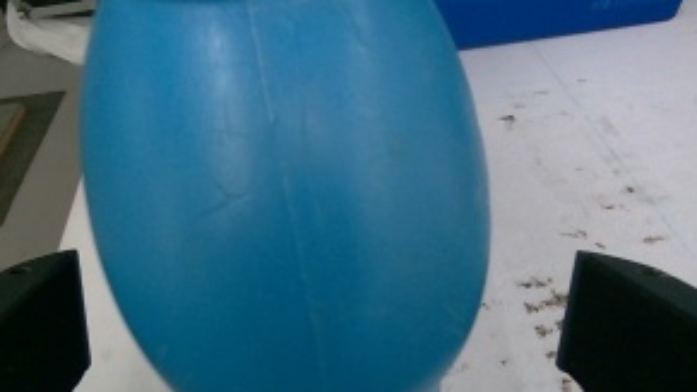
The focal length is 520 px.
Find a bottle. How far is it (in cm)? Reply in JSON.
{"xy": [282, 196], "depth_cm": 5.2}
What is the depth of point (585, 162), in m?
0.267
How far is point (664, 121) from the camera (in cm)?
27.8
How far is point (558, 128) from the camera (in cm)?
28.7
